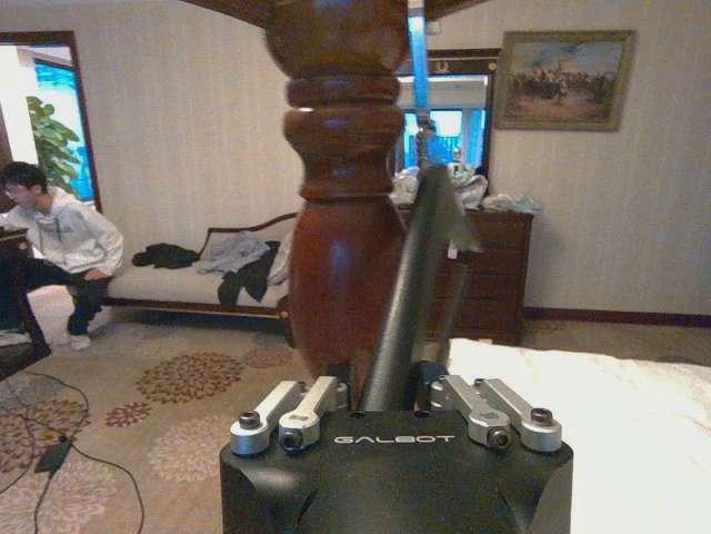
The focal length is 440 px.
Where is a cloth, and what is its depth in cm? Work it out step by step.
Position in the image: (74, 238)
Opposite edges: (49, 261), (85, 206)
Apparent size = √((85 - 49)² + (261 - 206)²) = 66 px
True size ≈ 41.9 cm
Depth = focal length · true size / apparent size = 440 · 41.9 / 66 = 279.3 cm
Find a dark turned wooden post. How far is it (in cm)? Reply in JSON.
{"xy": [339, 50], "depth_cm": 22.5}
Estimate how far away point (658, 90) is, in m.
2.877
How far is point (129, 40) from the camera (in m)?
3.243
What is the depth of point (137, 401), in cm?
228.6
